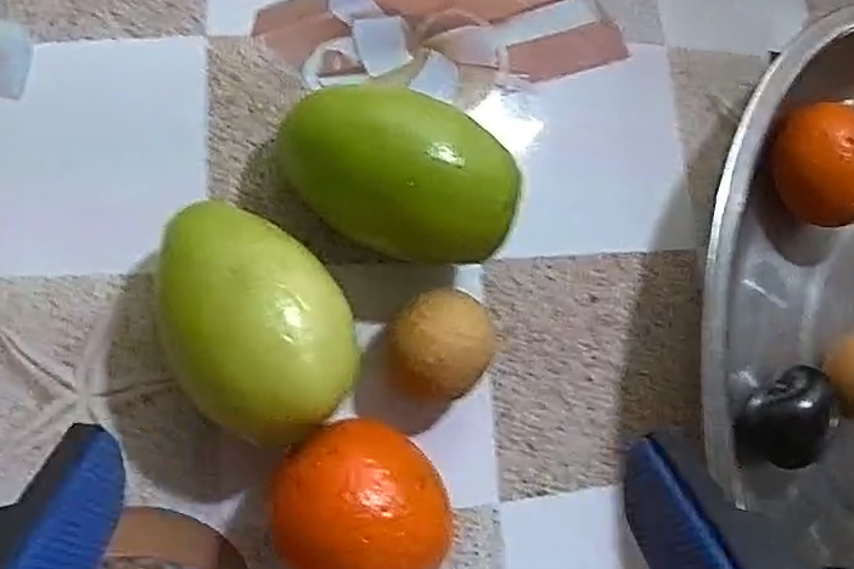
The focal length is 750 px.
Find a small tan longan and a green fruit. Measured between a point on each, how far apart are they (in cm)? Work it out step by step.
Small tan longan: at (438, 334), depth ~ 15.9 cm
Green fruit: at (398, 169), depth ~ 15.6 cm
Gap in the image plane ~ 3.6 cm
Depth gap = 15.9 - 15.6 = 0.3 cm
Straight-line distance = sqrt(gap in the image plane**2 + depth gap**2) = sqrt(3.6**2 + 0.3**2) = 3.6 cm
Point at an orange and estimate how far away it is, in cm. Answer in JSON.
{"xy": [364, 527], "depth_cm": 13.6}
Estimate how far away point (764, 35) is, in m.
0.218
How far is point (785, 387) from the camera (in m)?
0.179
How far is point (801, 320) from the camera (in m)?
0.200
